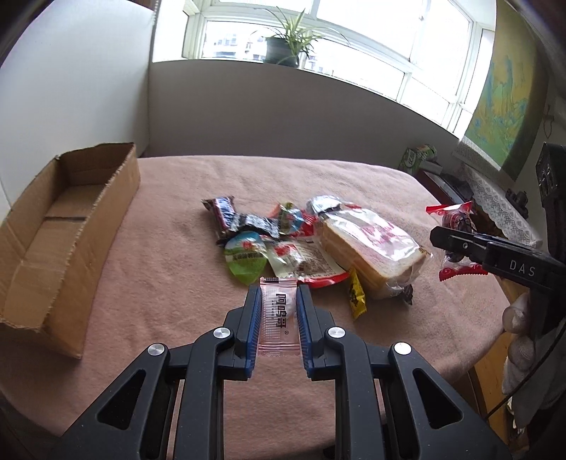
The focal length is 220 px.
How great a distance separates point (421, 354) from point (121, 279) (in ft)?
1.000

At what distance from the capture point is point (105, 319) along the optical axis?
13.4 centimetres

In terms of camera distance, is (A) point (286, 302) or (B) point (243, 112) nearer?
(A) point (286, 302)

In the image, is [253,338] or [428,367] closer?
[428,367]

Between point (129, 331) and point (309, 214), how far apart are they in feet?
0.721

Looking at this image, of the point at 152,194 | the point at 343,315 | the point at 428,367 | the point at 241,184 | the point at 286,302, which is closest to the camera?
the point at 428,367

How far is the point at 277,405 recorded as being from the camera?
12.2 centimetres

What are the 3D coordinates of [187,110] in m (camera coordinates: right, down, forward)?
(-0.311, -0.426, 0.602)

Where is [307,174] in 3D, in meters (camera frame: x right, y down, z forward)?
(0.048, -0.105, 0.357)

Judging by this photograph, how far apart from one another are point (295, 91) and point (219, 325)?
741 millimetres

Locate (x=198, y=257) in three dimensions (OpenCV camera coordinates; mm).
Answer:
(-80, 21, 206)

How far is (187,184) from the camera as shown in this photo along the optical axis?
0.917 ft

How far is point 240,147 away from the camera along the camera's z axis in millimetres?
744

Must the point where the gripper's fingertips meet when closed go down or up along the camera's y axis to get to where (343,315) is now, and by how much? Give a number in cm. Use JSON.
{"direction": "down", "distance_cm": 3.9}

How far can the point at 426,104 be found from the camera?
135.4 centimetres

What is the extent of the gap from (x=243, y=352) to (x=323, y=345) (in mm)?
30

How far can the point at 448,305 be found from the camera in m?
0.211

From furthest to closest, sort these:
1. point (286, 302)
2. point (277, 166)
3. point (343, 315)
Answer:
point (277, 166), point (343, 315), point (286, 302)

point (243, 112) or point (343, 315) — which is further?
point (243, 112)

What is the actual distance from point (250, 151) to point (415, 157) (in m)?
0.729

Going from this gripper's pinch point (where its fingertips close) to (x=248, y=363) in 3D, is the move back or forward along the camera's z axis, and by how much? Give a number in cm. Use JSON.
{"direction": "back", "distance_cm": 6.1}

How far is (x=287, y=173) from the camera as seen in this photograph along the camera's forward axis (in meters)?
0.347

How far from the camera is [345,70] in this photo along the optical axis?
3.820 ft

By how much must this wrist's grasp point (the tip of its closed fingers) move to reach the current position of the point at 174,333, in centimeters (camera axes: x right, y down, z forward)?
(-8.3, 4.3, 1.6)

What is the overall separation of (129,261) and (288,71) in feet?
2.344

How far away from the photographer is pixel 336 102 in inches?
26.40

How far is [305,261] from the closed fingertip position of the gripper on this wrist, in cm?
8.1
